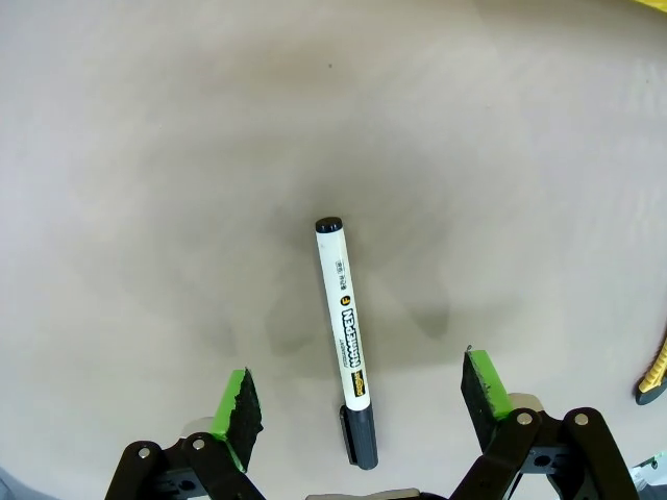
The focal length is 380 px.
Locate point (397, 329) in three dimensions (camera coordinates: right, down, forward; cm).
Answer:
(2.8, 3.3, 15.8)

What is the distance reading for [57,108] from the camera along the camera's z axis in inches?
4.66

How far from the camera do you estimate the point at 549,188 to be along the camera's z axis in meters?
0.133

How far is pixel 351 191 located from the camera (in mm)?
134

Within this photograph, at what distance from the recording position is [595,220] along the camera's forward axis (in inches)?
5.43

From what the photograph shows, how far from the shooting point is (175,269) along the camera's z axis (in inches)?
5.76

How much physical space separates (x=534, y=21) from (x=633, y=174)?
82mm

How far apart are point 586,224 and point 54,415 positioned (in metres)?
0.326

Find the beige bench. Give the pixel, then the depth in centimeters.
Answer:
[157, 156], 12.8 centimeters

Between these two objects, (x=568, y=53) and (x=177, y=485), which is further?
(x=568, y=53)

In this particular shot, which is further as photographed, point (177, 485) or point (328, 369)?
point (328, 369)

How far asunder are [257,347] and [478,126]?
12.8 cm

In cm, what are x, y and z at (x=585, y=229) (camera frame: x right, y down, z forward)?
(11.1, -1.0, 14.0)

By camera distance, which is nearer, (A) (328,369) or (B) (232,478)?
(B) (232,478)

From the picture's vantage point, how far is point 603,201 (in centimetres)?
13.5

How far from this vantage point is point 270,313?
0.154m

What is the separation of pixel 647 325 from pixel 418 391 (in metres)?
0.145

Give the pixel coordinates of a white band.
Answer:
[344, 338]

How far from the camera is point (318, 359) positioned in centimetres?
16.4
